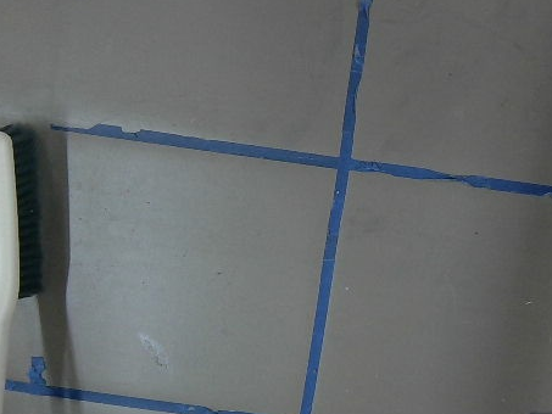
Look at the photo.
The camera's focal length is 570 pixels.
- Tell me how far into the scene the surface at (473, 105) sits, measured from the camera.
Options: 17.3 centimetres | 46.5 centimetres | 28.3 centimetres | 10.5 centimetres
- 46.5 centimetres
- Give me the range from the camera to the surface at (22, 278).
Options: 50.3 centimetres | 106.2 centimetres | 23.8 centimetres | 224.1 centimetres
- 50.3 centimetres
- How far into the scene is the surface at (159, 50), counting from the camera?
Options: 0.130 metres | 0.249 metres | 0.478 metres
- 0.478 metres
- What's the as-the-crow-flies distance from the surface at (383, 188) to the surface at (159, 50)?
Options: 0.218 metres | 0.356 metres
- 0.218 metres
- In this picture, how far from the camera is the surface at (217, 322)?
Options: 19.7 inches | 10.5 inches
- 19.7 inches
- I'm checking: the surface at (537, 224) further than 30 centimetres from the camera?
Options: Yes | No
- Yes
